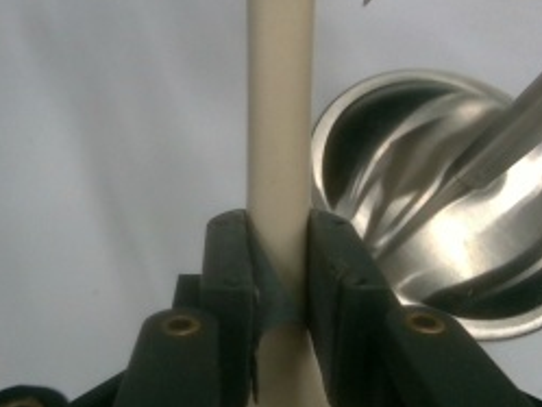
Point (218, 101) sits 25 cm from the camera.
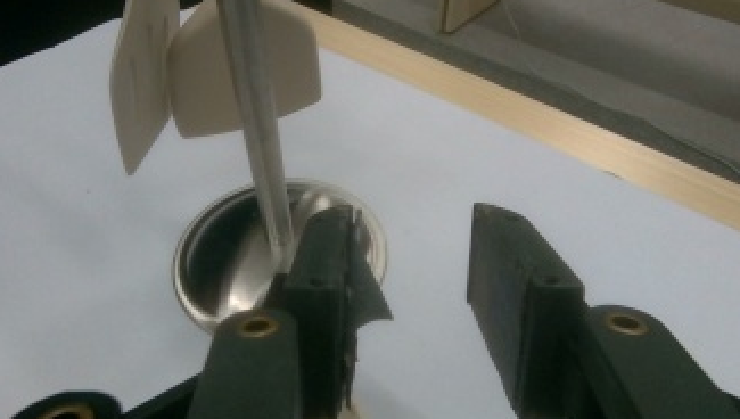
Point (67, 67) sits 50 cm from the camera.
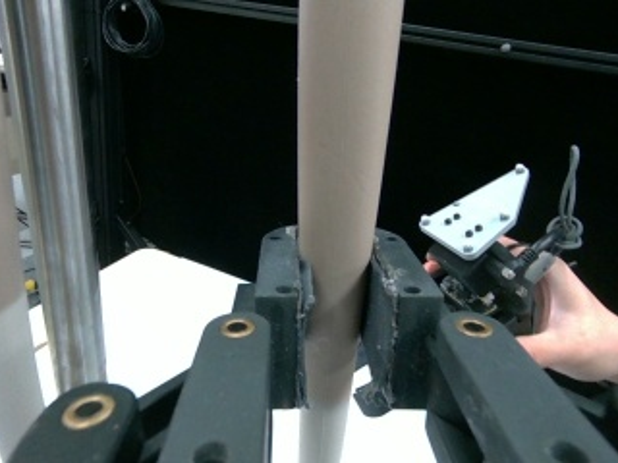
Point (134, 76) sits 125 cm from the camera.
